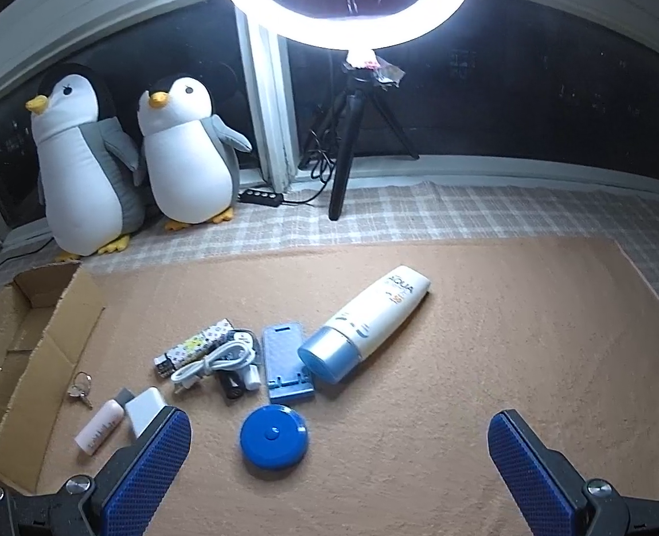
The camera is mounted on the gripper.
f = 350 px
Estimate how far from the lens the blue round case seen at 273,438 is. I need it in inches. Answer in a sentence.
Looking through the camera, the blue round case seen at 273,438 is about 8.7 inches away.
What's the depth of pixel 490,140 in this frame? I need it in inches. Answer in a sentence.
The camera depth at pixel 490,140 is 20.7 inches.
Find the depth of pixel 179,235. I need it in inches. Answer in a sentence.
The range from the camera to pixel 179,235 is 18.2 inches.
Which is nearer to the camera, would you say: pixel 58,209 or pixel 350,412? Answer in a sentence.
The nearer to the camera, of pixel 58,209 and pixel 350,412, is pixel 350,412.
